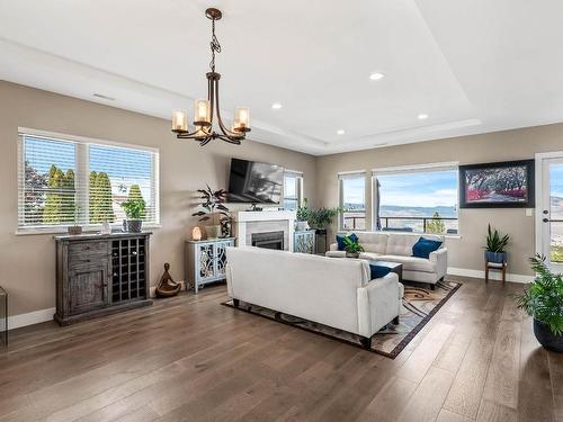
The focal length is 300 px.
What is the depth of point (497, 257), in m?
5.168
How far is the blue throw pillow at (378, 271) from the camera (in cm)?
370.9
